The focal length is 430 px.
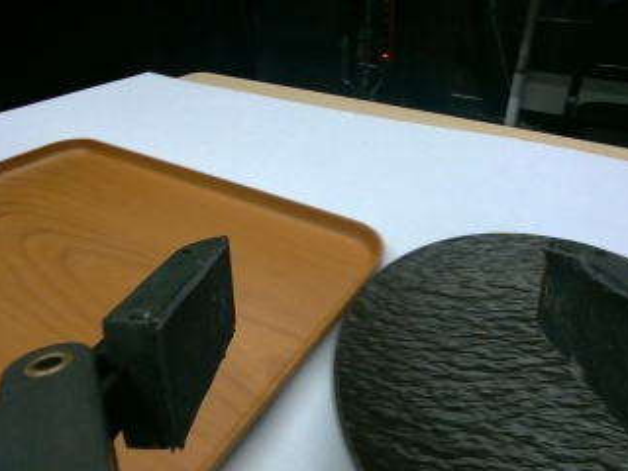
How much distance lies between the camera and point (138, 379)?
0.068 m

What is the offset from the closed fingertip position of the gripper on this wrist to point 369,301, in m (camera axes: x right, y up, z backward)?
(0.013, -0.030, -0.121)

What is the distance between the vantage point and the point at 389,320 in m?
0.225

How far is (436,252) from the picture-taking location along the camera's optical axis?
26.2 cm

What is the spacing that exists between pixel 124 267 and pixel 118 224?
5.9cm

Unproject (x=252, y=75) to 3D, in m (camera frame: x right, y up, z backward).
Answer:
(-0.240, 0.629, -1.698)

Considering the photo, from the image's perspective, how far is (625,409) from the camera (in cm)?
6.9

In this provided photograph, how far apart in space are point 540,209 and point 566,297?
0.281 m

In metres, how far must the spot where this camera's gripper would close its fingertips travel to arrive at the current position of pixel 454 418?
0.114

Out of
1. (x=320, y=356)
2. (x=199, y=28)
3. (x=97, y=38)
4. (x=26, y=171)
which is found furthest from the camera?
(x=199, y=28)

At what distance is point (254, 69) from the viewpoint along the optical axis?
1.688 meters

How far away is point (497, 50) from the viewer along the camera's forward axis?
5.538 ft

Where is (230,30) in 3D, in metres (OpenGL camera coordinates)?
(-0.304, 0.755, -1.593)

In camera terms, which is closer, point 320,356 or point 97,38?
point 320,356

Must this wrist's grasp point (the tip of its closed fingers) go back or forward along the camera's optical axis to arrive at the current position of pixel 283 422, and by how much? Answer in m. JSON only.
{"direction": "forward", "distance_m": 0.090}

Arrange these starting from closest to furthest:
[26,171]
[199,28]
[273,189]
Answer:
[273,189] → [26,171] → [199,28]

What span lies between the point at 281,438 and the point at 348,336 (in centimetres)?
5.5

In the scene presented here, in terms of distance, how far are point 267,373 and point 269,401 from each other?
1.8 cm

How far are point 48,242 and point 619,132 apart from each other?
1147 mm

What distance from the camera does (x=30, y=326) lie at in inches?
10.20

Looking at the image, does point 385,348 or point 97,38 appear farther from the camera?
point 97,38

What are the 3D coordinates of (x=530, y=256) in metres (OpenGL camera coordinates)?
(0.136, -0.013, -0.256)

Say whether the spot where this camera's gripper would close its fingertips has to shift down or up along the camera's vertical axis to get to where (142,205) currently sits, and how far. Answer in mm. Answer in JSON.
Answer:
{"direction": "up", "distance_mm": 32}

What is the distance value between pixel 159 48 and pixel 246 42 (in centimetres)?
31.2

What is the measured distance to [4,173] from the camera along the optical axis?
42.8 cm

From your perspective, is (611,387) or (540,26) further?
(540,26)

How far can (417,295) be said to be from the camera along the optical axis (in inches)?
9.45
